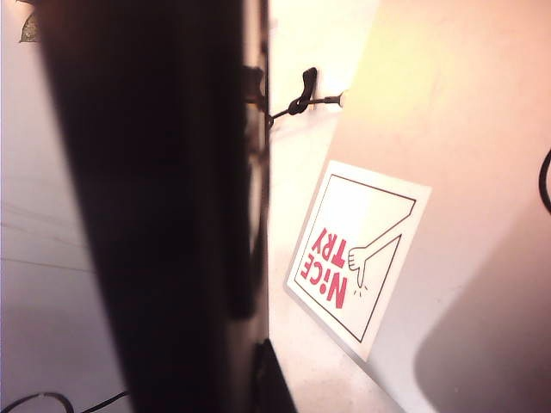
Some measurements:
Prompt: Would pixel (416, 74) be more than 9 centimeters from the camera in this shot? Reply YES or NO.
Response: YES

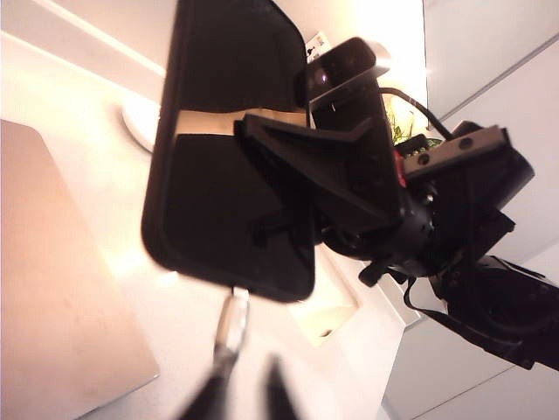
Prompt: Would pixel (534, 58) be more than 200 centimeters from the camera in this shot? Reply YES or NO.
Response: NO

